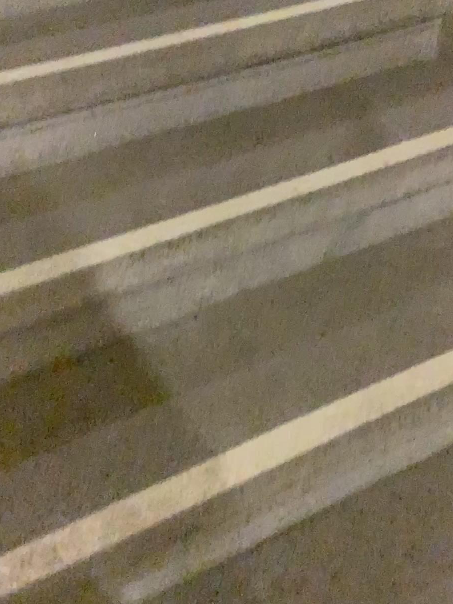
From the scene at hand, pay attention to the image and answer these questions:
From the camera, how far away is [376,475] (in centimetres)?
106

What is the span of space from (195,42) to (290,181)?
1.05ft

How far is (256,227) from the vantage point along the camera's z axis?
1161 millimetres

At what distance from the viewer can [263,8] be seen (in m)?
1.43

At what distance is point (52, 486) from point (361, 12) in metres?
0.99

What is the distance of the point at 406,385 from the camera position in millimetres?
1054

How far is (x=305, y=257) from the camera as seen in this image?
128cm

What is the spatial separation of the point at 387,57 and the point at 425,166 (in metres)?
0.34

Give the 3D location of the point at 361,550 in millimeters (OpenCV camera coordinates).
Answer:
(177, 326, 1051)

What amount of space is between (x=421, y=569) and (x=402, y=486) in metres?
0.14

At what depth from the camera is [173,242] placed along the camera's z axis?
1.12 m

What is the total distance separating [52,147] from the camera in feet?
4.37

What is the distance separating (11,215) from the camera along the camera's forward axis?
1229mm

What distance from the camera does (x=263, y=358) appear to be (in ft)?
3.73

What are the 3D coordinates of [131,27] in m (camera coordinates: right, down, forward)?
(-0.17, -0.49, 1.42)

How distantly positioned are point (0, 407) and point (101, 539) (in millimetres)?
287

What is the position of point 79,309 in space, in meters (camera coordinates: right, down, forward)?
(-0.20, 0.01, 1.11)

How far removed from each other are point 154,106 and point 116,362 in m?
0.47

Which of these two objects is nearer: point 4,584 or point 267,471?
point 4,584
